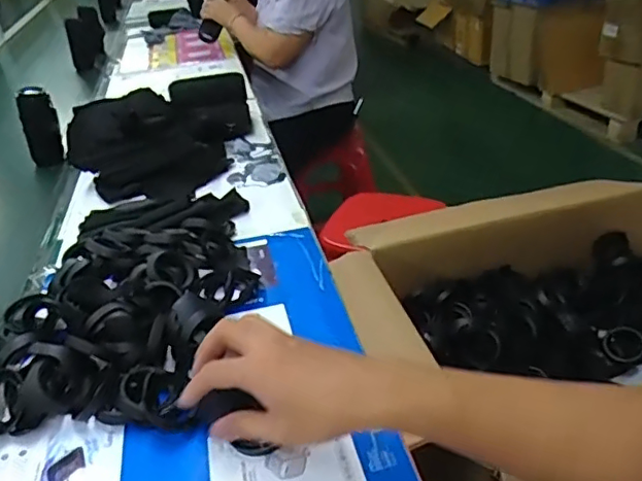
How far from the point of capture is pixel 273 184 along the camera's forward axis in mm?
1003

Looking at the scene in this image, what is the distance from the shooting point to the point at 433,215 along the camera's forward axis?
3.556 feet

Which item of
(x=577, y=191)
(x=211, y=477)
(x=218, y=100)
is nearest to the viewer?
(x=211, y=477)

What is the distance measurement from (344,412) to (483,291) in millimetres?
576

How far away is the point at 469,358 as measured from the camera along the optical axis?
843 millimetres

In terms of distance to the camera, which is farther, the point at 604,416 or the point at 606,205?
the point at 606,205

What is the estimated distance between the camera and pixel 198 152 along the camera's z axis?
1037 mm

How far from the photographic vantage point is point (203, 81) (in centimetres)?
118.8

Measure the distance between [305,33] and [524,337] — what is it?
1.179m

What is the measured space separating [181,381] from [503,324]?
1.684ft

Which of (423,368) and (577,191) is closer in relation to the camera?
(423,368)

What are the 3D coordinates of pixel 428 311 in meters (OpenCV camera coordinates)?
(0.170, 0.113, 0.931)

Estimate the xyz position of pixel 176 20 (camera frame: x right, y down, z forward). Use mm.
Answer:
(-575, -879, 2305)

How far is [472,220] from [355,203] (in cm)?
39.9

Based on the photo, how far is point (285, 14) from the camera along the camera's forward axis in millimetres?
1676

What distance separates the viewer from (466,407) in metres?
0.431

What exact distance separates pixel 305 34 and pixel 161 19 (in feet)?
3.000

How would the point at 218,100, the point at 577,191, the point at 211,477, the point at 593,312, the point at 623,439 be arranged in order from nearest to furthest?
the point at 623,439 < the point at 211,477 < the point at 593,312 < the point at 577,191 < the point at 218,100

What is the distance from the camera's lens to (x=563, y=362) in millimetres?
854

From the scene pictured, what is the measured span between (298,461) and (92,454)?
0.194 meters

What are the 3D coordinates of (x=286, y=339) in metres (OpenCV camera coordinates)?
(-0.028, 0.082, 0.483)

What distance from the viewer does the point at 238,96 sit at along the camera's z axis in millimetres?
1205

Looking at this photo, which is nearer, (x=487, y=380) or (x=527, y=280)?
(x=487, y=380)
